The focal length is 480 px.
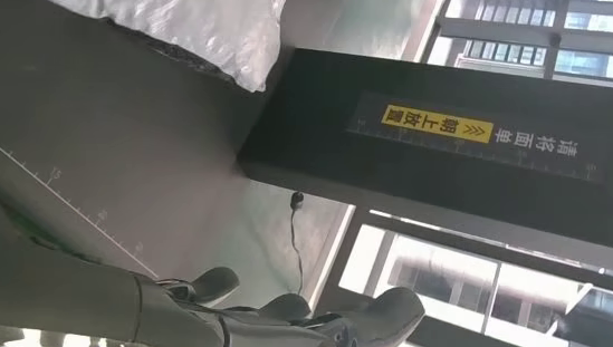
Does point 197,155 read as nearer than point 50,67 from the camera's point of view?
No

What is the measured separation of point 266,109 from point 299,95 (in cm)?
3.4

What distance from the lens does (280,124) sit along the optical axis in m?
0.44

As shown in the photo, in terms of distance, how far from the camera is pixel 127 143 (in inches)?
12.15

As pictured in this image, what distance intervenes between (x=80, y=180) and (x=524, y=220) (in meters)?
0.31

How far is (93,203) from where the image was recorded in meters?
0.29

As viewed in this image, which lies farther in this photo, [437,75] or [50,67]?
[437,75]

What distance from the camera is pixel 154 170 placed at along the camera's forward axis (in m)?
0.34

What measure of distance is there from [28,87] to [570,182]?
1.191ft

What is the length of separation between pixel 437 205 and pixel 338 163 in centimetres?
8.7

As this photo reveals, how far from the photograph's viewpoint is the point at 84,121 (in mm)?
273

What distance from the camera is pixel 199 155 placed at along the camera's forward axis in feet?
1.26

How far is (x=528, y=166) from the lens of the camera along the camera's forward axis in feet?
1.23

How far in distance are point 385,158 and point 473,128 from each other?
76mm

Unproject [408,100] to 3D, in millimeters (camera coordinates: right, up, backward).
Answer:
(88, 63, -423)

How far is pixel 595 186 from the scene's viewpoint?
35.8cm

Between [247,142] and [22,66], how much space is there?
226mm

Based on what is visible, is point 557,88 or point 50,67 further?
point 557,88

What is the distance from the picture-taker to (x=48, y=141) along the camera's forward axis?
0.25 m

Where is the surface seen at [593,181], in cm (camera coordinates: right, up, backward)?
(21.3, -0.6, -36.0)

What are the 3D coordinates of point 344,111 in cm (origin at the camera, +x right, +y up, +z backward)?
(3.4, 5.6, -43.2)
